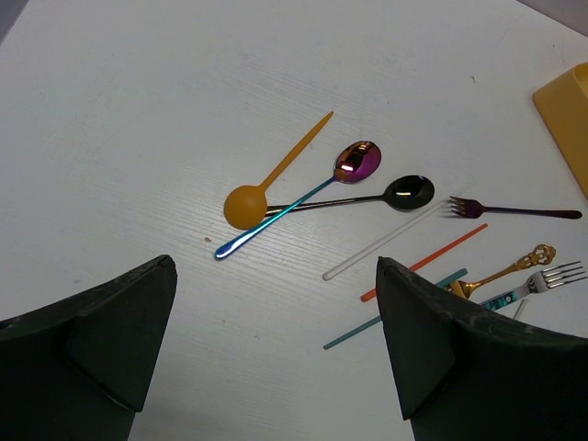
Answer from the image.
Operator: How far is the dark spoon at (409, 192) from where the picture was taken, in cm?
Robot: about 39.5 cm
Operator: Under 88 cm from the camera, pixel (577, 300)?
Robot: yes
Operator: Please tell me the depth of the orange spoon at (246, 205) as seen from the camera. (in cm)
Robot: about 35.7 cm
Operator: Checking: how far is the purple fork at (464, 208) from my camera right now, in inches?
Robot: about 16.8 in
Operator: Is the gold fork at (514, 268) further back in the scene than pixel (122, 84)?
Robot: yes
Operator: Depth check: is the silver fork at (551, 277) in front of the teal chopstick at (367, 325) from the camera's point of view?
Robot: no
